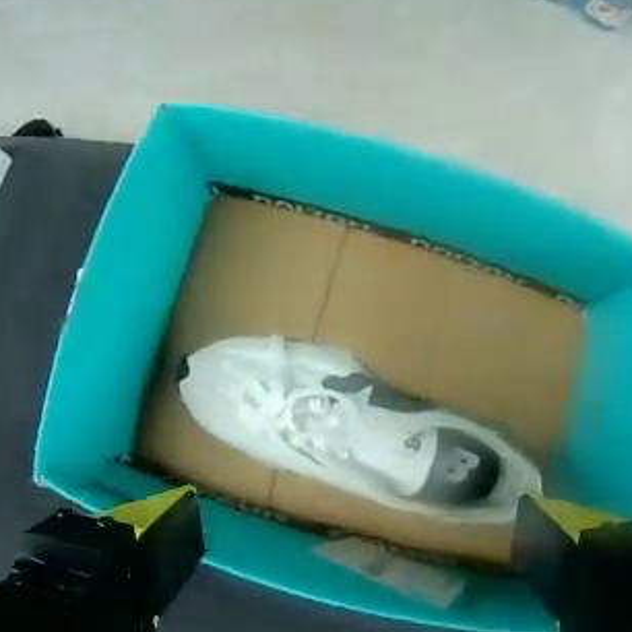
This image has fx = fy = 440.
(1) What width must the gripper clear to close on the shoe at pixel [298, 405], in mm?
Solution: 83 millimeters
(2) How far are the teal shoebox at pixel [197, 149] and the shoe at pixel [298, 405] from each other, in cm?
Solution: 22.5 centimeters
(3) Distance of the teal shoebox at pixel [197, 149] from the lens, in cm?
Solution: 32.0 centimeters
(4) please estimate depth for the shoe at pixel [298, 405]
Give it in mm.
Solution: 299 millimeters
